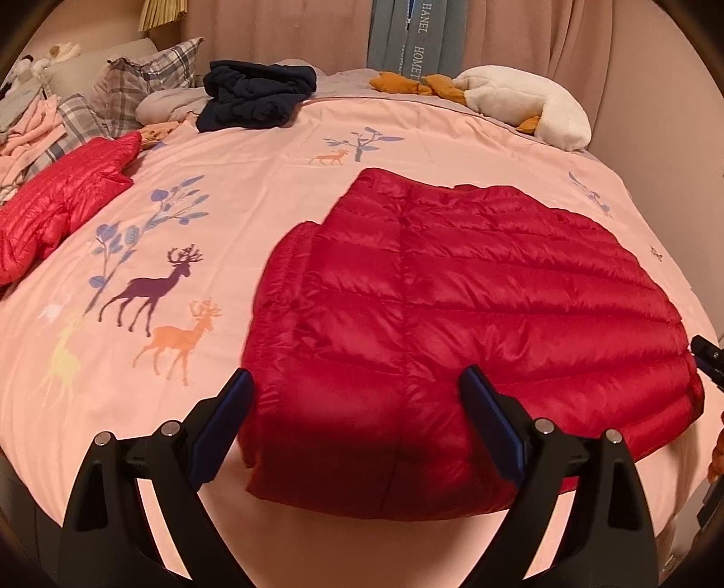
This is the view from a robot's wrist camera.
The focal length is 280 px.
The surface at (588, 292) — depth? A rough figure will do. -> 0.13 m
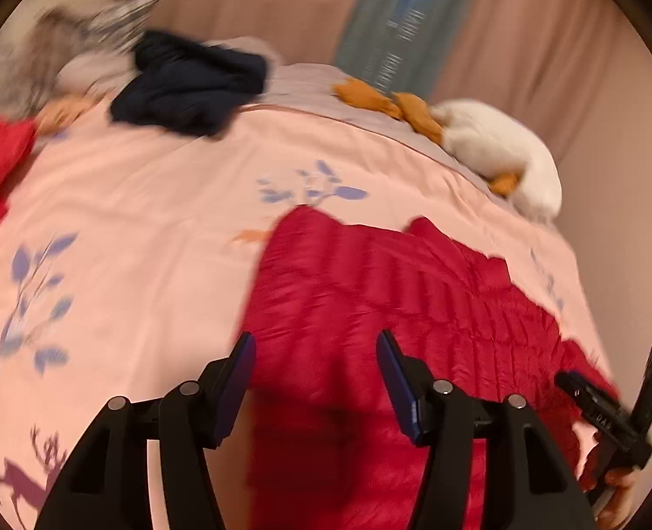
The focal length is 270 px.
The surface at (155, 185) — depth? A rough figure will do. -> 0.28 m
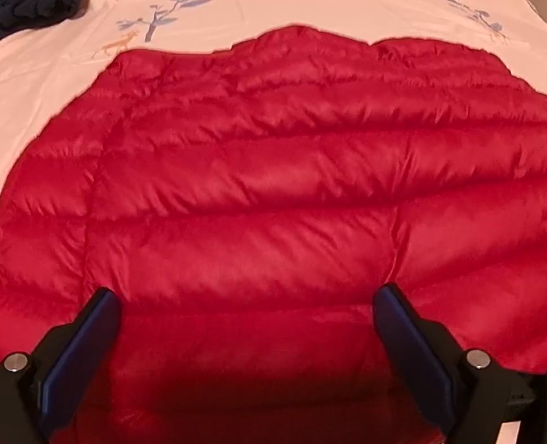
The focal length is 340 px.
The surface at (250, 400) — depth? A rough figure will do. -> 0.10 m
